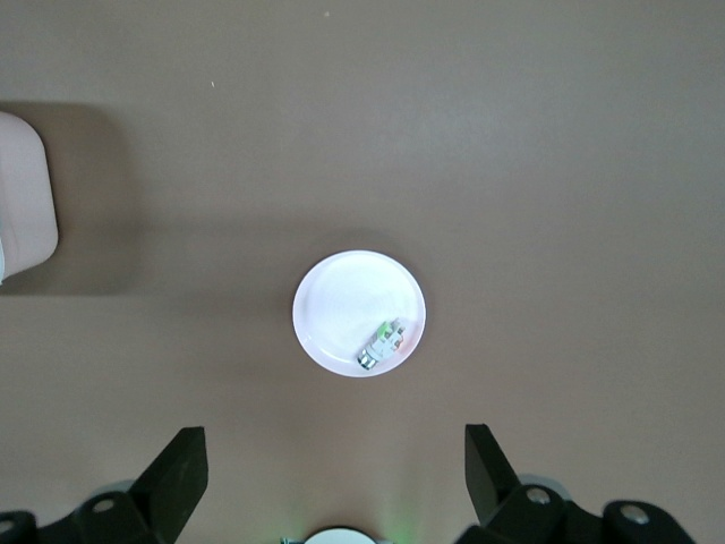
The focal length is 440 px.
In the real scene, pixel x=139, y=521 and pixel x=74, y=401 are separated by 70.2 cm, point to point.
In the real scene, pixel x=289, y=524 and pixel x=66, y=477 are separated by 36.4 cm, point to point.
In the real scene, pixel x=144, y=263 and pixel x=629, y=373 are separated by 72.2 cm, point to point.
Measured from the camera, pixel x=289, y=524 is 71.4 cm away.
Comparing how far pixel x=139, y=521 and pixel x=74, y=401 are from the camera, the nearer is pixel x=139, y=521.
